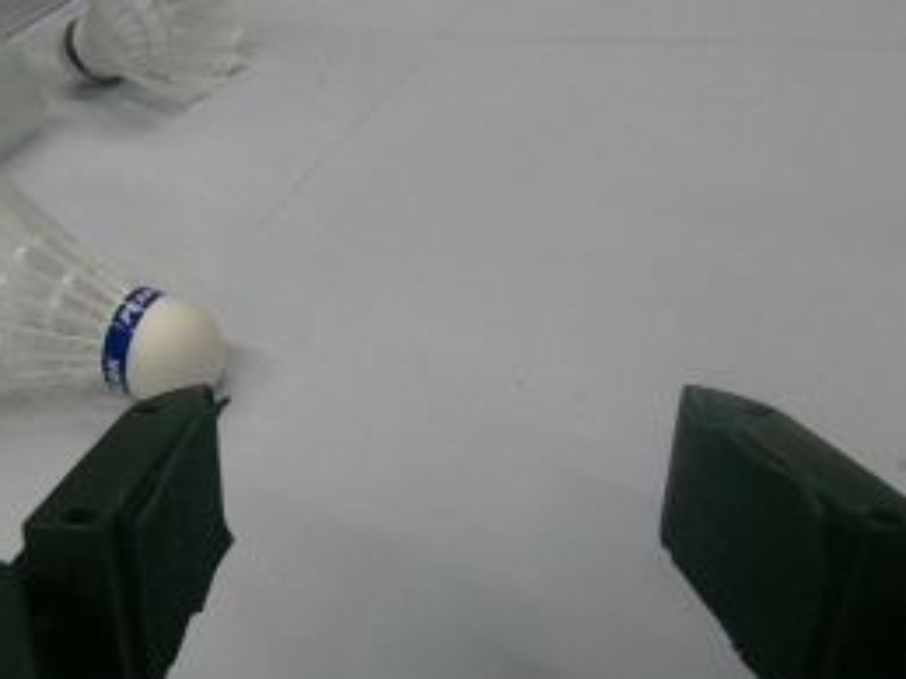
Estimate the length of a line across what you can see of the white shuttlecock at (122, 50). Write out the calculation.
True size ≈ 7.3 cm
Edges: (61, 50), (236, 50)
Size in the image = 236 - 61 = 175 px
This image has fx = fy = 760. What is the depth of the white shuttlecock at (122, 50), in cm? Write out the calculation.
Distance from the camera = focal length · true size / size in the image = 760 · 7.3 / 175 = 31.7 cm
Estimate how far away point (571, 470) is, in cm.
15.1
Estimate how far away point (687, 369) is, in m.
0.164
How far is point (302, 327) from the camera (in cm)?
19.6
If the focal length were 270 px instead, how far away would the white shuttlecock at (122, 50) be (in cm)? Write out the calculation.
Distance from the camera = focal length · true size / size in the image = 270 · 7.3 / 175 = 11.3 cm
